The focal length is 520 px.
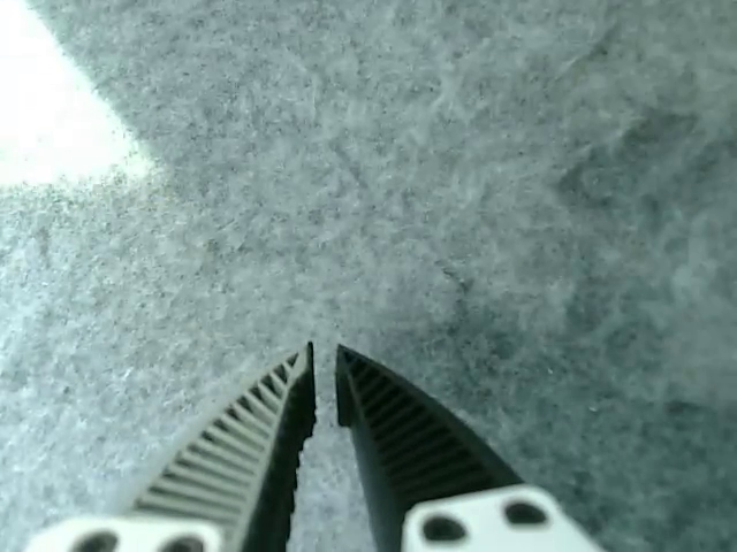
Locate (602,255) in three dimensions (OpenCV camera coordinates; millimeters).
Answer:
(63, -6, 139)

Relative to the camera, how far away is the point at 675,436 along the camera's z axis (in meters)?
0.126

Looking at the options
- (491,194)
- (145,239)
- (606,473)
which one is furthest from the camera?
(145,239)

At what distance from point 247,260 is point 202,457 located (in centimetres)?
8.0

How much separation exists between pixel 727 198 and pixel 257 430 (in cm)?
13.0

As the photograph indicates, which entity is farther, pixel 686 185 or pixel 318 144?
pixel 318 144

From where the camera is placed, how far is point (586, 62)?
0.153 meters

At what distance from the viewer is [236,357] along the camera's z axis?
0.507 ft

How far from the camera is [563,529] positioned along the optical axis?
0.070m

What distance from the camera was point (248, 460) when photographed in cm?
8.9

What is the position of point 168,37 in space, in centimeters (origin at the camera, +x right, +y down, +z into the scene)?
(-7.2, -8.7, 18.9)

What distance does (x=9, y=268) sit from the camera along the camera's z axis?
0.180m

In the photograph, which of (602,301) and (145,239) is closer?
(602,301)

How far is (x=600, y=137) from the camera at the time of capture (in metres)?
0.147

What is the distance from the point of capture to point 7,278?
17.9 centimetres

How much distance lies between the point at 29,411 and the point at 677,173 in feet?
0.672

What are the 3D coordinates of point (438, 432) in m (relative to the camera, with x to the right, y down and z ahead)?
(0.013, 0.028, 0.095)

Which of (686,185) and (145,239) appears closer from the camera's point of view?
(686,185)

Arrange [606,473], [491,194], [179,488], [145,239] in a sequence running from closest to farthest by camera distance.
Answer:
1. [179,488]
2. [606,473]
3. [491,194]
4. [145,239]

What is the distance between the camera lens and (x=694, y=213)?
0.137m

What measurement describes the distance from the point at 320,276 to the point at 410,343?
34mm

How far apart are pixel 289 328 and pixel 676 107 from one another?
0.125 m

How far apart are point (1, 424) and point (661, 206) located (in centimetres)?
20.8
